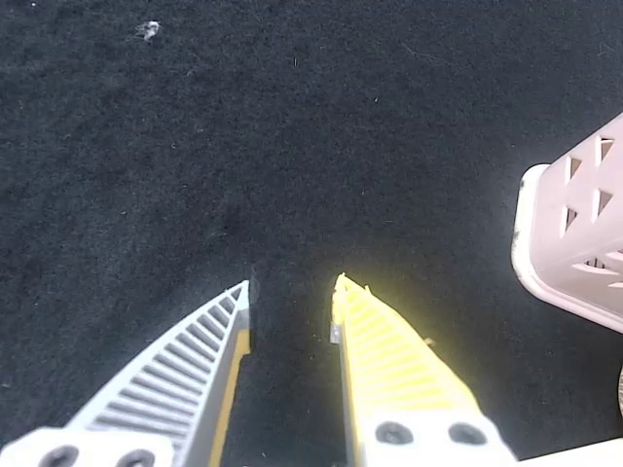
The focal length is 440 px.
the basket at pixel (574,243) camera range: 15.7 centimeters
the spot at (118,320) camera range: 14.8 centimeters
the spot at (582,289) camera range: 16.8 centimeters
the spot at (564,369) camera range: 17.8 centimeters
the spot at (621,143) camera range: 15.1 centimeters
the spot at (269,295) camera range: 16.3 centimeters
